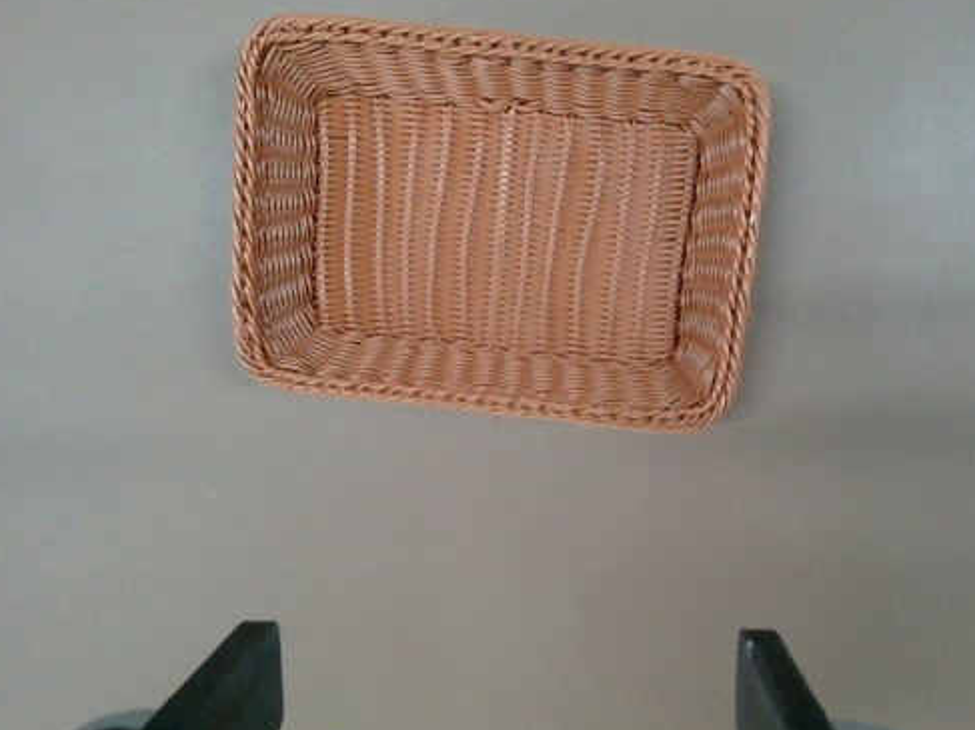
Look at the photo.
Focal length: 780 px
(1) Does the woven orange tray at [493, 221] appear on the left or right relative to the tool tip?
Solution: left
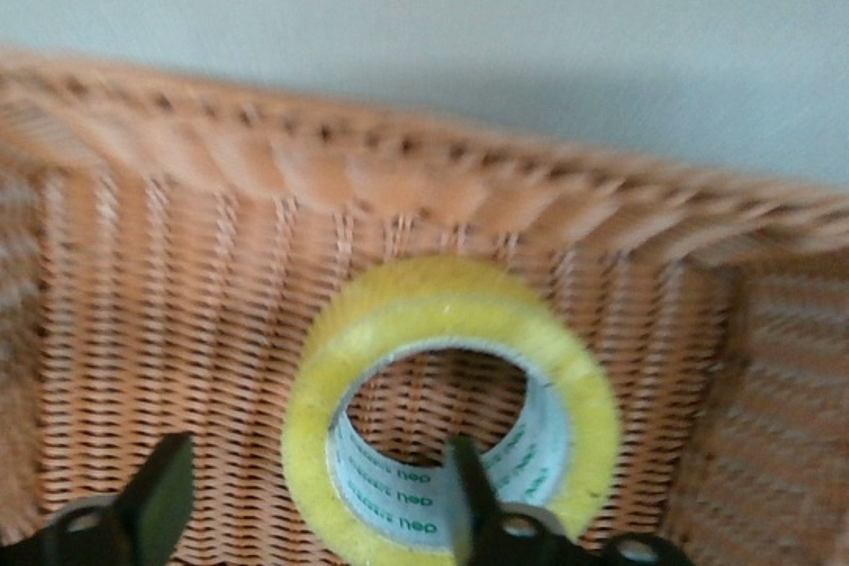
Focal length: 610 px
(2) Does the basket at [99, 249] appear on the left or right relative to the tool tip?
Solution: left
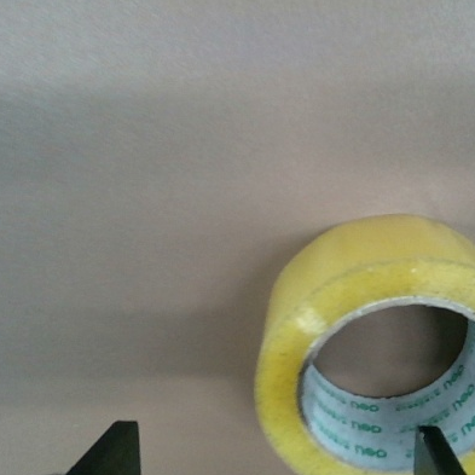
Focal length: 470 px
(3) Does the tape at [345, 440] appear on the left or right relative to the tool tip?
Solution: right
